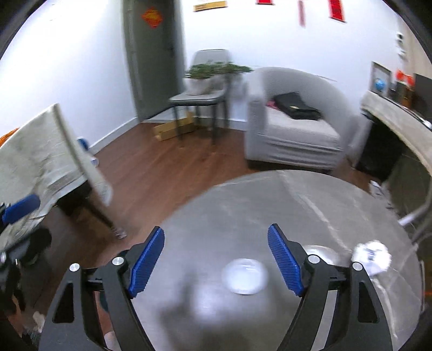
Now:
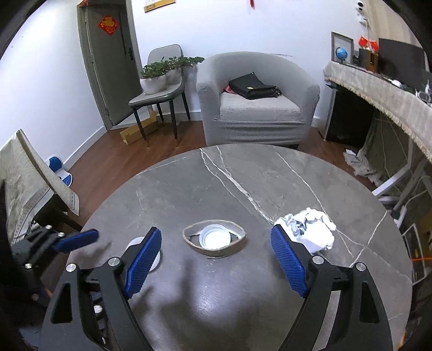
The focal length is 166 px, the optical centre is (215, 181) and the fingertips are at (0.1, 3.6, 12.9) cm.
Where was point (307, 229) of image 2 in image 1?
[375, 256]
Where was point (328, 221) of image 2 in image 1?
[386, 252]
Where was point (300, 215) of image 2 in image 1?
[370, 245]
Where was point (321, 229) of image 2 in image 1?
[384, 257]
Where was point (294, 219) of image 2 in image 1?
[367, 248]
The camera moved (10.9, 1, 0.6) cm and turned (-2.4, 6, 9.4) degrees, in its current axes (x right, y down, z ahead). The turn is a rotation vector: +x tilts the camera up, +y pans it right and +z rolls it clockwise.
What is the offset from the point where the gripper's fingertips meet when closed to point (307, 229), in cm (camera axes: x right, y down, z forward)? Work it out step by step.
In image 1: (375, 256)
Lens distortion: too large to triangulate
Depth ≈ 12.5 cm
Right of the camera ≈ 8.0 cm
Down from the camera ≈ 4.2 cm
From the fingertips = (right, down, depth) - fingertips = (8.0, 4.2, 12.5) - (0.1, 3.6, 12.9) = (7.9, 0.6, -0.4) cm
Between the fingers? no
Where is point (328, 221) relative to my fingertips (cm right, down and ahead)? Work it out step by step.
In image 1: (386, 252)
Lens distortion: too large to triangulate
Depth ≈ 12.8 cm
Right of the camera ≈ 10.7 cm
Down from the camera ≈ 3.8 cm
From the fingertips = (right, down, depth) - fingertips = (10.7, 3.8, 12.8) - (0.1, 3.6, 12.9) = (10.6, 0.2, -0.1) cm
Between the fingers? no
